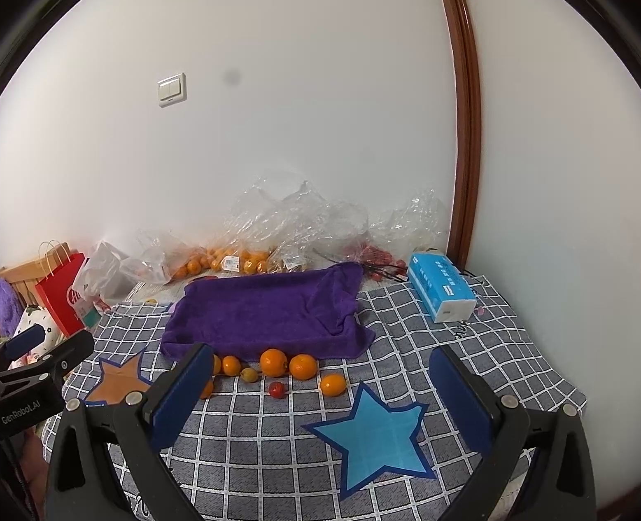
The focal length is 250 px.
I want to know how far the spot at (x=360, y=101) is from the camera.
A. 965 mm
B. 311 mm
C. 548 mm
Answer: C. 548 mm
I'm wondering how far the spot at (x=261, y=194) is from the spot at (x=166, y=137).
A. 353 mm
B. 553 mm
Answer: A. 353 mm
Depth reading at the spot at (x=166, y=137)?
A. 3796 mm
B. 1996 mm
C. 1049 mm
D. 552 mm
Answer: D. 552 mm
What depth would a depth sensor at the camera report for the spot at (x=330, y=273)?
A. 114 mm
B. 248 mm
C. 53 mm
D. 538 mm
Answer: D. 538 mm
Tell me the distance between the camera and the spot at (x=173, y=136).
A. 553 mm
B. 1065 mm
Answer: A. 553 mm
